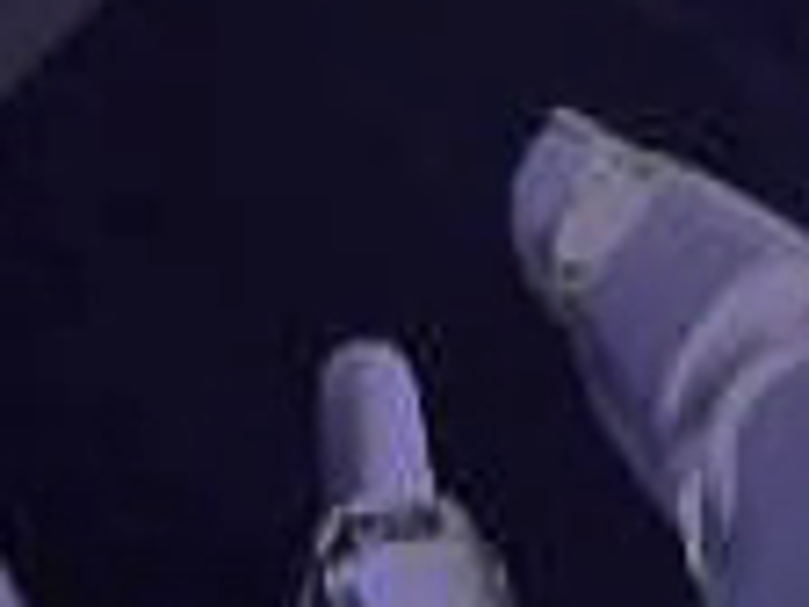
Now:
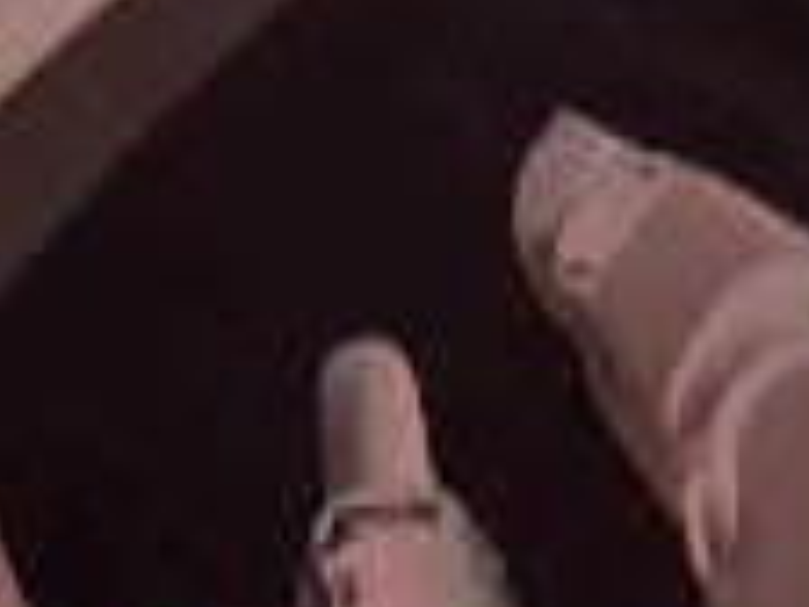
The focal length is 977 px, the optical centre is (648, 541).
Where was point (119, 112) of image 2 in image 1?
out of view
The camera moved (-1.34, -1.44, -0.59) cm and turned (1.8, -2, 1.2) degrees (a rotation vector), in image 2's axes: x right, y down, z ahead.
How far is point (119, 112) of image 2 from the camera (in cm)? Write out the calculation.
In image 1: out of view, so can't triangulate
Estimated depth ~ 24.6 cm
